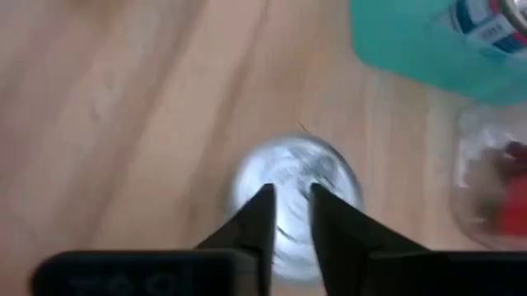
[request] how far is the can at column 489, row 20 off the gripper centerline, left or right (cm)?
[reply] right by 20
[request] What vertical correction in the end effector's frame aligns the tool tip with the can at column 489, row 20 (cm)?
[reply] up by 8
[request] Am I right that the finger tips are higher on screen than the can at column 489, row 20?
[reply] no
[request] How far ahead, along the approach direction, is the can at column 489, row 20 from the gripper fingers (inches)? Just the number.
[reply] 7
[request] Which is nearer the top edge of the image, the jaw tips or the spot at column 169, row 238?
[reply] the jaw tips
